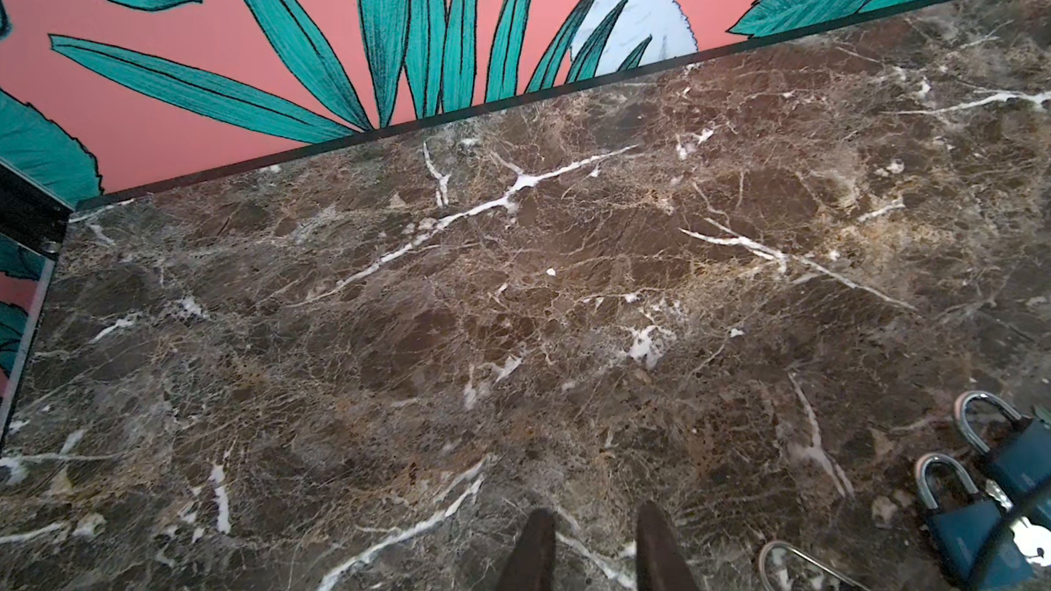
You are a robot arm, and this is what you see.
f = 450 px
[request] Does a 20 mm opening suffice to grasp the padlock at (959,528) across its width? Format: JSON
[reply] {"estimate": false}
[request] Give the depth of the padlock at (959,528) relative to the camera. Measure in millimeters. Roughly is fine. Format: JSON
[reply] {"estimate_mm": 238}
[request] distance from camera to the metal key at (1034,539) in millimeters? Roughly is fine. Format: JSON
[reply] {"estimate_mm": 244}
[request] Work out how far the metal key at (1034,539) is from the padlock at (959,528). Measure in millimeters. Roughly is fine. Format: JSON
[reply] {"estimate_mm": 47}
